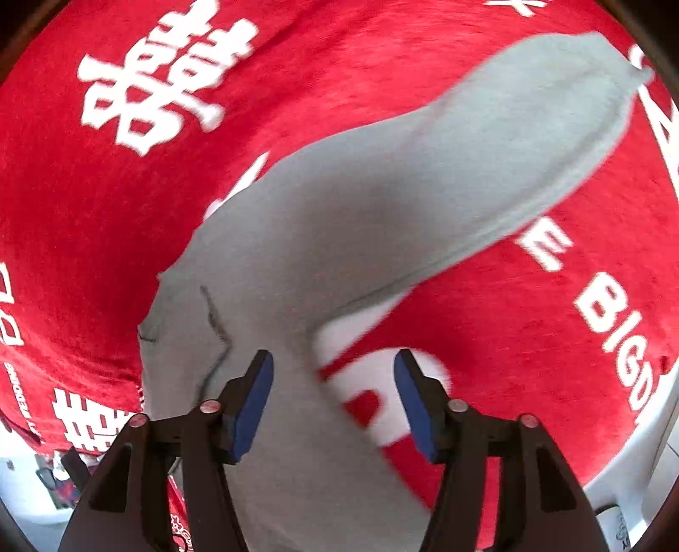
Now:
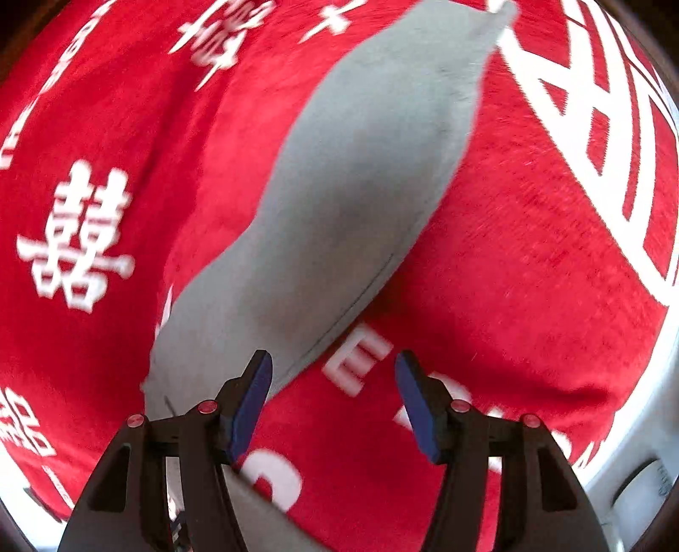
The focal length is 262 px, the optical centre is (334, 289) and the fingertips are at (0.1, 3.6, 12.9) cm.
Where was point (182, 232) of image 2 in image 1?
[295, 105]
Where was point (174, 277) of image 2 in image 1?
[276, 143]
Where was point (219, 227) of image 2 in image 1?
[355, 108]
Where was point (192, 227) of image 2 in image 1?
[313, 104]
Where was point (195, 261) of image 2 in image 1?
[311, 132]
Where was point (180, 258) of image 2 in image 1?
[289, 127]
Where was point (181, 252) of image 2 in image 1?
[291, 122]
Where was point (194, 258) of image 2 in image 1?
[311, 129]
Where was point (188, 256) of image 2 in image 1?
[302, 126]
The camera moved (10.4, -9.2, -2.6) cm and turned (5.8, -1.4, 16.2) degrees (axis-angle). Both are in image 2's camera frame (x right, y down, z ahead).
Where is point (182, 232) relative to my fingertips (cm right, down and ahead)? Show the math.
Match in image 1: (295, 105)
Lens distortion: too large to triangulate
Depth ~ 27.9 cm
Right of the camera ~ -18.8 cm
Down from the camera ~ -7.1 cm
Offset = (right, down, depth) - fingertips = (-18.8, -7.1, 27.9) - (0.1, 3.6, 12.9) = (-18.9, -10.7, 15.0) cm
Would closing now pinch that exact spot? no
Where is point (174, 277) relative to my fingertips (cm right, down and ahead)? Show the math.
Match in image 1: (276, 143)
Lens distortion: too large to triangulate
Depth ~ 28.5 cm
Right of the camera ~ -20.1 cm
Down from the camera ~ -1.5 cm
Offset = (right, down, depth) - fingertips = (-20.1, -1.5, 28.5) - (0.1, 3.6, 12.9) = (-20.2, -5.1, 15.6) cm
Would closing now pinch that exact spot? no
